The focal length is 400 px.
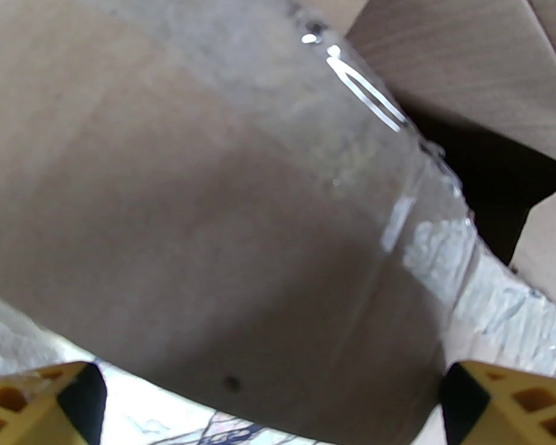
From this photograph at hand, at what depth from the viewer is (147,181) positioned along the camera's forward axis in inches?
2.40

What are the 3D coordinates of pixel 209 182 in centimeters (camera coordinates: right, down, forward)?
(-1.1, -0.7, 6.5)

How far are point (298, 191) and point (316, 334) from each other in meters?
0.029

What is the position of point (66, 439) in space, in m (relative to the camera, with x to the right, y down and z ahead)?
(-0.048, 0.051, 0.070)

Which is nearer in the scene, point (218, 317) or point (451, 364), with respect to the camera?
point (218, 317)

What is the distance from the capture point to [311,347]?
7.8 cm

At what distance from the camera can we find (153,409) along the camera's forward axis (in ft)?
0.723

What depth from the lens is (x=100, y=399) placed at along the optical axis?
92 mm

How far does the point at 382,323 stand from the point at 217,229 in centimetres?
4.4

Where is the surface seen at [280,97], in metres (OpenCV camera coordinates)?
(0.000, -0.022, 0.069)

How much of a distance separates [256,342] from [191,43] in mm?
55

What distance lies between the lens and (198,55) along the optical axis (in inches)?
2.42

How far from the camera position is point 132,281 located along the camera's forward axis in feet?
0.203

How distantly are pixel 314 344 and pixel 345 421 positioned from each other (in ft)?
0.081

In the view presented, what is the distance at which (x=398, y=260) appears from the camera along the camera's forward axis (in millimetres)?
85

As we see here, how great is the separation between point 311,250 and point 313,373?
0.027 m

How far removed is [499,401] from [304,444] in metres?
0.257

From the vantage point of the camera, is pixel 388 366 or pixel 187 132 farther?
pixel 388 366

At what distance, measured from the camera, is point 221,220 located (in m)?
0.067

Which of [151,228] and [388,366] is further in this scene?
[388,366]

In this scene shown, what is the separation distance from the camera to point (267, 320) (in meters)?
0.073
